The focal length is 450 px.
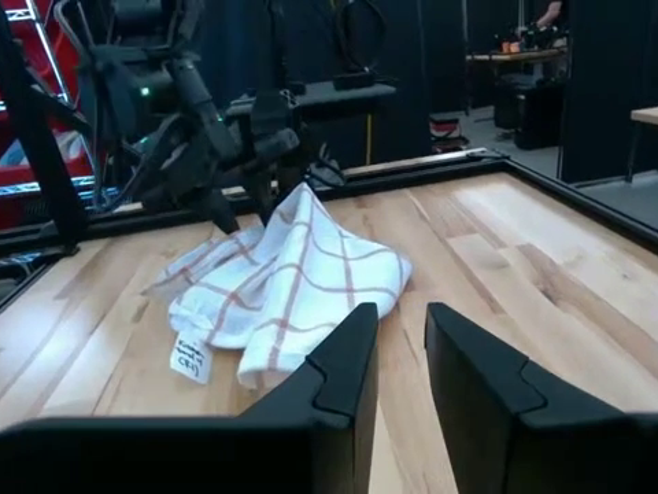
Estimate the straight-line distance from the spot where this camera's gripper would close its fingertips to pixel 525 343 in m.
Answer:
0.282

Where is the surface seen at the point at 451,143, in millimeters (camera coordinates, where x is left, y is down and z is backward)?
(-1022, -858, -3615)

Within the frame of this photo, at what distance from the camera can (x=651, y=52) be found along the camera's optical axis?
2472 mm

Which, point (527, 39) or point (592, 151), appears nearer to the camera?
point (592, 151)

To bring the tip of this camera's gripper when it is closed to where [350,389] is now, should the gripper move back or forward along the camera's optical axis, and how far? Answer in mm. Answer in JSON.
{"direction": "back", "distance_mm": 44}

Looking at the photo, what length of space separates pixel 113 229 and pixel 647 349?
0.750 m

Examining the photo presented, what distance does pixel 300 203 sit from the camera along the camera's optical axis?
1.533 feet

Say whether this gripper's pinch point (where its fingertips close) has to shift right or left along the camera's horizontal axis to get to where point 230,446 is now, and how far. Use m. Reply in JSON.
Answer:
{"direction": "left", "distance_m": 0.027}

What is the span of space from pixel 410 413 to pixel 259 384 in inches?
4.45

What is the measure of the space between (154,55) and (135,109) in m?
0.067

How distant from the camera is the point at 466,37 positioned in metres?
4.118

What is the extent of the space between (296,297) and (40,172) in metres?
0.537

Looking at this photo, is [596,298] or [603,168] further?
[603,168]

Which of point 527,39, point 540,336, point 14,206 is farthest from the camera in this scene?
point 527,39

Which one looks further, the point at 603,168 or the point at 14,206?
the point at 603,168

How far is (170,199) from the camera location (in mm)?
477

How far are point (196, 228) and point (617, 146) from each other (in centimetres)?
293.4

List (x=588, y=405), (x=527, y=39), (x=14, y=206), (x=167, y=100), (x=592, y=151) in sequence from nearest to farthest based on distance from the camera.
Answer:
1. (x=588, y=405)
2. (x=167, y=100)
3. (x=14, y=206)
4. (x=592, y=151)
5. (x=527, y=39)

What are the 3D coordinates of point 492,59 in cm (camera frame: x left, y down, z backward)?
(-147.4, -168.0, -387.0)

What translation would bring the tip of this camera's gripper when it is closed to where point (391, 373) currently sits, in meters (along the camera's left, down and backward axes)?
(-0.030, 0.080, -0.234)

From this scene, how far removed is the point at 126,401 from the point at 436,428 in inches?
9.66

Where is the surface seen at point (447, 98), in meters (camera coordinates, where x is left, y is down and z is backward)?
(-1.165, -1.454, -4.263)

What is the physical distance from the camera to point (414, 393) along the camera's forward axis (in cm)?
31.9

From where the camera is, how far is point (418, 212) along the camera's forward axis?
646mm

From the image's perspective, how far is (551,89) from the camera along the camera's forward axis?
3528mm

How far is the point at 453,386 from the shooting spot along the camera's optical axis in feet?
0.269

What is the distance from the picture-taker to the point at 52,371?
1.389 feet
